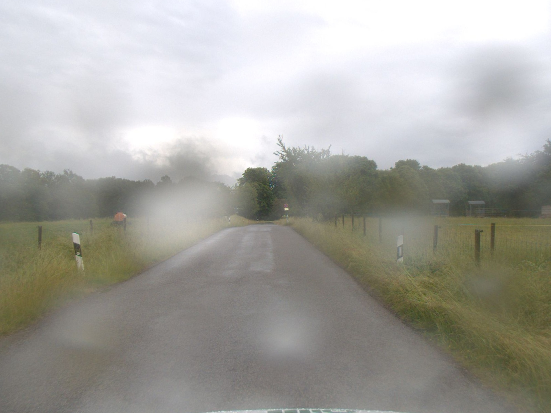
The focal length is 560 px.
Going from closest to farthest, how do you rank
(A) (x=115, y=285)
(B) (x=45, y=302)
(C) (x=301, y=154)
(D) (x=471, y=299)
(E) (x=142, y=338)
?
(E) (x=142, y=338) < (D) (x=471, y=299) < (B) (x=45, y=302) < (A) (x=115, y=285) < (C) (x=301, y=154)

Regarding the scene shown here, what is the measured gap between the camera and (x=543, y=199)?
220ft

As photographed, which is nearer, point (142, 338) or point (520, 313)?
point (142, 338)

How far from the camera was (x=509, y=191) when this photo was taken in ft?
240

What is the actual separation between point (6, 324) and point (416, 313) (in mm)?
5713

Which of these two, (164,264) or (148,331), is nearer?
(148,331)

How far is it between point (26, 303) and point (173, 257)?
32.5 feet

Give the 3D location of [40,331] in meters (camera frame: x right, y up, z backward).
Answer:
(-3.12, -1.59, -7.43)

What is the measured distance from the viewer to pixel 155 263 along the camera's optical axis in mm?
16095

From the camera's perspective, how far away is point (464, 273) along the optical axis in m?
9.99

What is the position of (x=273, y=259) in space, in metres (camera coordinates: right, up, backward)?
(-0.06, -1.45, -16.07)

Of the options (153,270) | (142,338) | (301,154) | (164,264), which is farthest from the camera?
(301,154)

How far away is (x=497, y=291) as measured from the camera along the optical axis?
25.6 feet

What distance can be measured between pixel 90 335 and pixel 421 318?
181 inches

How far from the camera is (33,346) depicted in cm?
664

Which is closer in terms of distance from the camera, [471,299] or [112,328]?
[112,328]

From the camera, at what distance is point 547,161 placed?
233 ft

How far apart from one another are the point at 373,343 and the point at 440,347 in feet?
3.07

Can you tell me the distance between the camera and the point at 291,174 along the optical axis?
54947mm

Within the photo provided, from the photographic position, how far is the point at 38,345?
6.59 meters

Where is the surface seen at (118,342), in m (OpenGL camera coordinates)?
(-1.82, -1.50, -6.50)

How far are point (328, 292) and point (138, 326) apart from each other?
3854 millimetres

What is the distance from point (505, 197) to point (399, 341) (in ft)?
242
